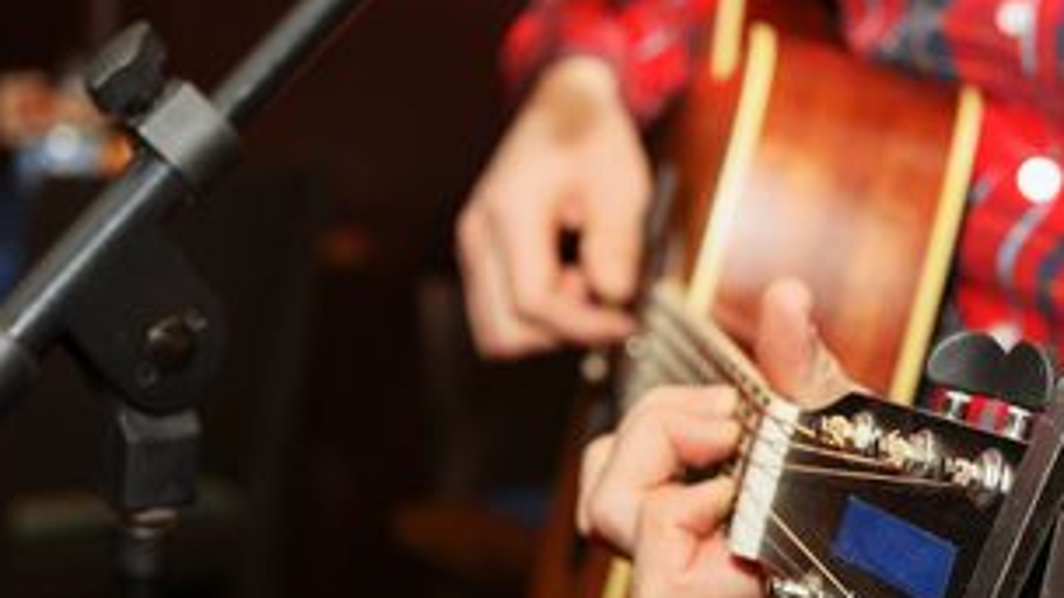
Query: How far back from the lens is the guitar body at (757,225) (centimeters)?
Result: Looks like 144.0 cm.
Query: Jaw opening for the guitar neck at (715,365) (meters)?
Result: I'd put it at 0.051 m.
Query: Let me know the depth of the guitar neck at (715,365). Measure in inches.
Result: Its depth is about 53.0 in.
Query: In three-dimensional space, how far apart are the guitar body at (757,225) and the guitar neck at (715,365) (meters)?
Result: About 0.110 m apart.
